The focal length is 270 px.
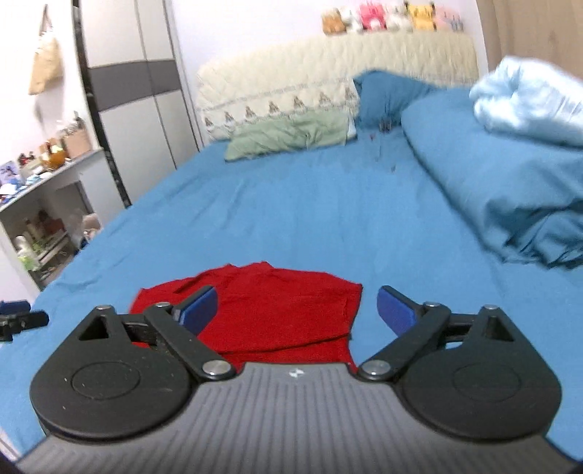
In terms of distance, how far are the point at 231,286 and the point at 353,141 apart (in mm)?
972

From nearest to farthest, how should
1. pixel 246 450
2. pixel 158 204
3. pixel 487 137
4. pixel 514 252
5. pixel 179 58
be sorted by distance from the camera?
1. pixel 246 450
2. pixel 514 252
3. pixel 487 137
4. pixel 158 204
5. pixel 179 58

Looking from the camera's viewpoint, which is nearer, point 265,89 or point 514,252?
point 514,252

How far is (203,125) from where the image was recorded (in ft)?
5.450

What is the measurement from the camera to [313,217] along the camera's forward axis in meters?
0.700

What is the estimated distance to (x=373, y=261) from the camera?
1.642ft

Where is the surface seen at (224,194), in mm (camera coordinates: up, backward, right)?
(130, -961, -257)

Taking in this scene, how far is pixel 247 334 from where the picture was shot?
0.401 metres

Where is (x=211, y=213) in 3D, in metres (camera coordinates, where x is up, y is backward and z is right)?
(0.055, -0.849, -0.271)

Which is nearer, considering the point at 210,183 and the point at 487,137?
the point at 487,137

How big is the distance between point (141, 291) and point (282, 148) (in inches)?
35.40

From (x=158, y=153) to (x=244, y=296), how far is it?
4.590 ft

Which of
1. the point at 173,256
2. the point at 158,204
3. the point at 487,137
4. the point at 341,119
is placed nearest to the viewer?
the point at 487,137

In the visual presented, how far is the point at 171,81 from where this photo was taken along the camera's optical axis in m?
1.577

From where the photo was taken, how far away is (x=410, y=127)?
2.886 feet

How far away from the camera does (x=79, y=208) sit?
1112 mm

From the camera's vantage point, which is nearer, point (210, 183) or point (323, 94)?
point (210, 183)

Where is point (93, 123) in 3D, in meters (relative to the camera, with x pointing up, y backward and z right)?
(0.525, -0.990, -0.993)

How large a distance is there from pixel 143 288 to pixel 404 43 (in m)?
1.634

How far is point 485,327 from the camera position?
0.070 meters

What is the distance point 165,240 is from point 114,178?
0.732 m

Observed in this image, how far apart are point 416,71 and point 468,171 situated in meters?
1.103

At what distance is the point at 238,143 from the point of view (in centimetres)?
131.7
